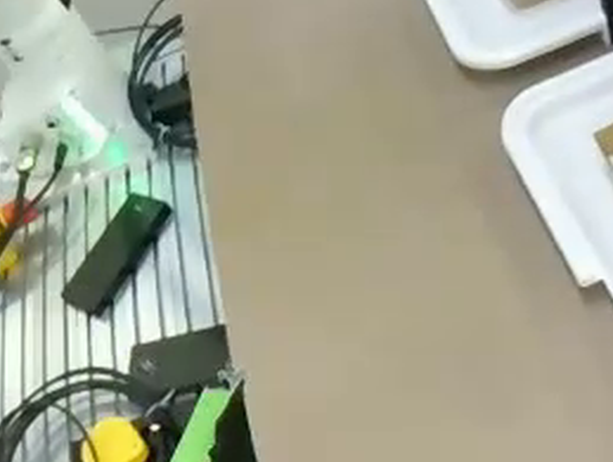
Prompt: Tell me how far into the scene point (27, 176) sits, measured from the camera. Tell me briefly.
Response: Estimated at 40.1 inches.

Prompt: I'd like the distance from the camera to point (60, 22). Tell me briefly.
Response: I'd estimate 38.5 inches.

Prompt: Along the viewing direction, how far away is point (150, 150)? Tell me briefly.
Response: About 40.5 inches from the camera.

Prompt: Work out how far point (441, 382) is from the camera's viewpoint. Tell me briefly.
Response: Close to 22.0 inches.

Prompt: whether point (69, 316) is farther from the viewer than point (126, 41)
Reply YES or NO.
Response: NO

